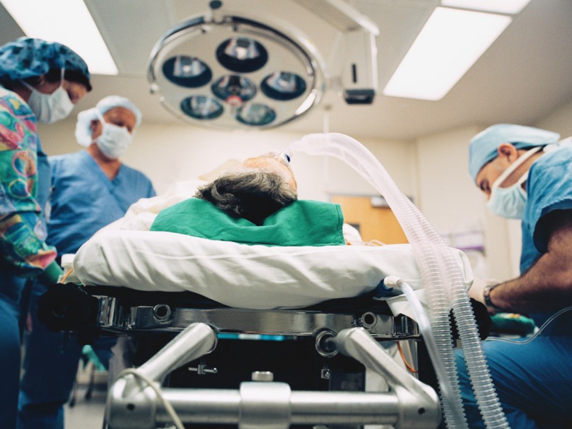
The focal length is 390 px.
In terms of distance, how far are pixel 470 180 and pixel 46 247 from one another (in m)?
3.09

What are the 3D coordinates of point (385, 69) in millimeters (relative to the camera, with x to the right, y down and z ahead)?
(660, -962, 2564)

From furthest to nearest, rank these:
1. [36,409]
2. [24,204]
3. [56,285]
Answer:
[36,409] > [24,204] > [56,285]

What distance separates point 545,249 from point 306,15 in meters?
1.74

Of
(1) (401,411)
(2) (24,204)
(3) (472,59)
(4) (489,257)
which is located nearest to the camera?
(1) (401,411)

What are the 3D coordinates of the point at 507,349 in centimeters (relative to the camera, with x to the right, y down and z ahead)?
(56, 34, 97)

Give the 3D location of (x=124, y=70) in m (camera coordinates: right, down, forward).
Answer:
(-0.99, -0.89, 2.40)

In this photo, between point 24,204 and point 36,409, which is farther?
point 36,409

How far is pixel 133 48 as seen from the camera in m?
2.19

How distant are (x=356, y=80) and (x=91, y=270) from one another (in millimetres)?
840

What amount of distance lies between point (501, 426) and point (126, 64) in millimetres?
2487

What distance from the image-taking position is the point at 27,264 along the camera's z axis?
0.96 metres

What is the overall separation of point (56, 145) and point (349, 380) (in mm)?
2961

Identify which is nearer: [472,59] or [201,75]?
[201,75]

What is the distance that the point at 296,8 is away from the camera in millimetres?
2091

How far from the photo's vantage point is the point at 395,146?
3.63m

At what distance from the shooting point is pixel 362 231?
3.49 m

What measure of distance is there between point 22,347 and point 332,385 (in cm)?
108

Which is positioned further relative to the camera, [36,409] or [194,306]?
[36,409]

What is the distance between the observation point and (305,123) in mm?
3350

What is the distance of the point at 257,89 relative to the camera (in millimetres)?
1173

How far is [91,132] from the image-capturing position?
1857 mm

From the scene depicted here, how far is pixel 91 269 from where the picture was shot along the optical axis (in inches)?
22.9
